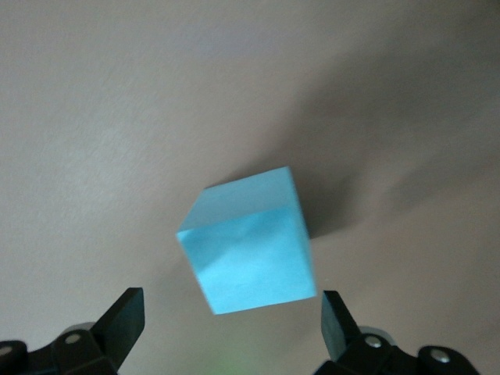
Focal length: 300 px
Measured at the fingertips, my distance to the blue block is 0.039 m.
